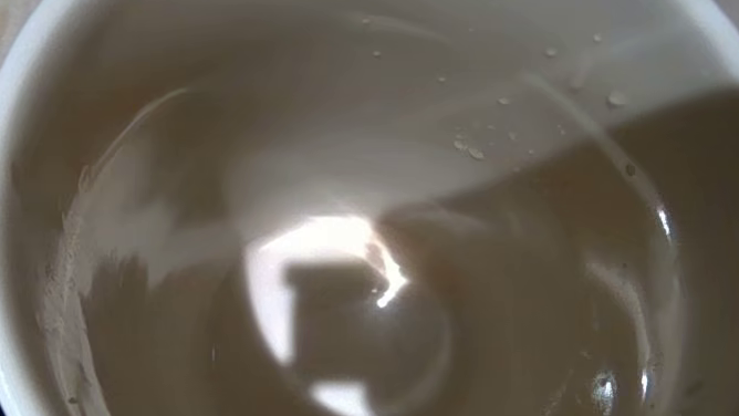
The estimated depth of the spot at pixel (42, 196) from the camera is 2.9 in.
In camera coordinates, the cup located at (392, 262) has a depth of 5.2 in.
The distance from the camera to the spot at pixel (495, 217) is 4.5 in.
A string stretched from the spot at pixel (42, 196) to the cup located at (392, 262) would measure 2.8 in.
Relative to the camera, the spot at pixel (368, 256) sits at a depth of 5.2 in.
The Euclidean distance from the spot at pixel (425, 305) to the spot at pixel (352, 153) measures 1.3 in.
